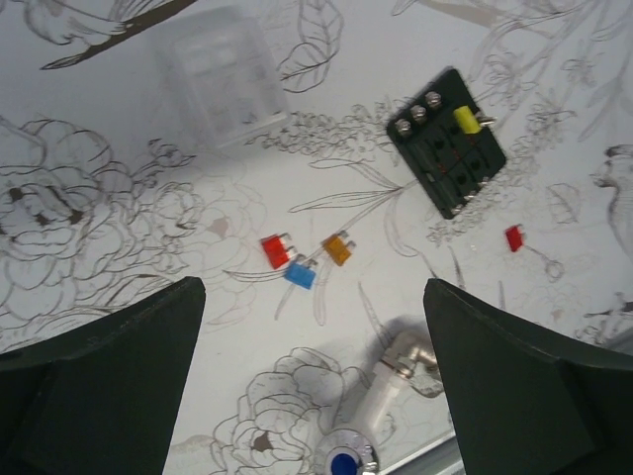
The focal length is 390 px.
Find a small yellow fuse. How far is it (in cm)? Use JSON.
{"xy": [339, 251], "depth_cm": 26.3}
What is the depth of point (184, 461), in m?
0.252
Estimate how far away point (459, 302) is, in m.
0.114
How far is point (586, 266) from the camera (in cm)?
35.3
